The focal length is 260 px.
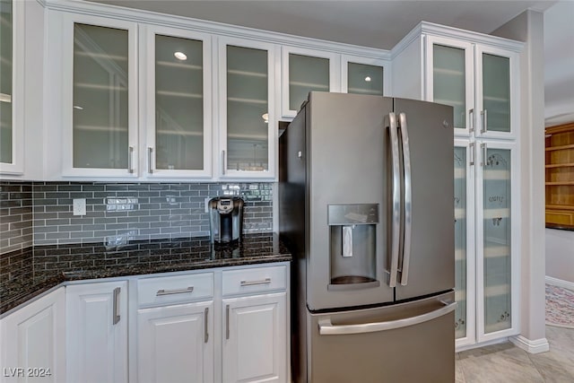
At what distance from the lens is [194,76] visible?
69.7 inches

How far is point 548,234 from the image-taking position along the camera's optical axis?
3670mm

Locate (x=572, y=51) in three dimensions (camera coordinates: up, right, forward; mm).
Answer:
(1283, 2620, 2383)

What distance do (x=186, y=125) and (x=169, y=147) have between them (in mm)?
186

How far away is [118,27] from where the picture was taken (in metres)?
1.62

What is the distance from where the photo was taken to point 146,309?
135 centimetres

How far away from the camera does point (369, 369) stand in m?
1.33

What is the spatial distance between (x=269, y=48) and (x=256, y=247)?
141cm

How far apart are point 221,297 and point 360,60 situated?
1.96 m

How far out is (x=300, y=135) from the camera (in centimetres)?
142

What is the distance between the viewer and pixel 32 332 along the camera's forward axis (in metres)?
1.08

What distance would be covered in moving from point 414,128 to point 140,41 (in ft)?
5.74

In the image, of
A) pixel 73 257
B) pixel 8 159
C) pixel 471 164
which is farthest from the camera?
pixel 471 164

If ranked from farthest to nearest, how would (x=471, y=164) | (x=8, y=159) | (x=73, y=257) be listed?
(x=471, y=164) > (x=73, y=257) > (x=8, y=159)

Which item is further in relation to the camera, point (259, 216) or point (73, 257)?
point (259, 216)

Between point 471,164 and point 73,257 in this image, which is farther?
point 471,164

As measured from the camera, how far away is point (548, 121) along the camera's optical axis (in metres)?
4.27

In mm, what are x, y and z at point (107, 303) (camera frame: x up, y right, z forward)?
(-562, -901, 1302)

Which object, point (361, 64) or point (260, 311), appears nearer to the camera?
point (260, 311)

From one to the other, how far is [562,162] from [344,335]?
5174mm

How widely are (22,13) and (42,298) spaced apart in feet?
4.74

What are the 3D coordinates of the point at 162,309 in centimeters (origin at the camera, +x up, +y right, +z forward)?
(-62, -66, 137)

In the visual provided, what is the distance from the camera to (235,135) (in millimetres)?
1849
